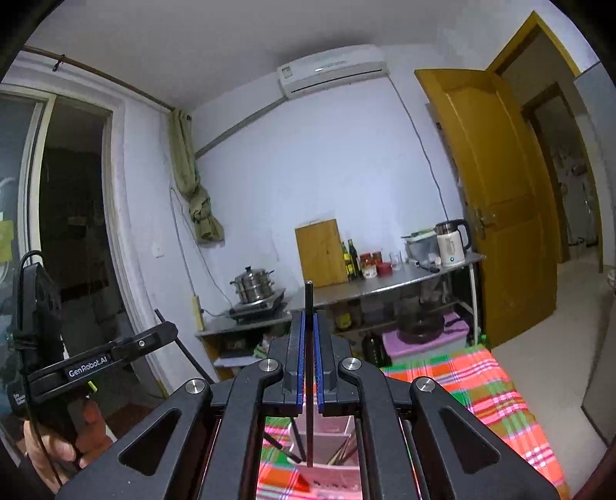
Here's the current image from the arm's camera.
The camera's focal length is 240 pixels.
**Question:** Could you work out the distance between the spot at pixel column 336, row 322 and the spot at pixel column 270, row 219 in m?
**Answer:** 0.88 m

**Question:** Estimate depth: the spot at pixel column 352, row 138. Measure in m.
**Answer:** 1.54 m

**Question:** Which one is less deep in the scene, the spot at pixel column 355, row 297 or the spot at pixel column 259, row 78?
**Answer:** the spot at pixel column 355, row 297

**Question:** Which sits in front relative to the camera, the spot at pixel column 482, row 300 or the spot at pixel column 270, row 219?
**Answer:** the spot at pixel column 482, row 300

**Question:** distance from camera to the spot at pixel column 419, row 325 in m?
**Answer:** 1.26 m

**Question:** Tell me the distance from the viewpoint to the spot at pixel column 336, row 322. Measure in m.
**Answer:** 1.57 m

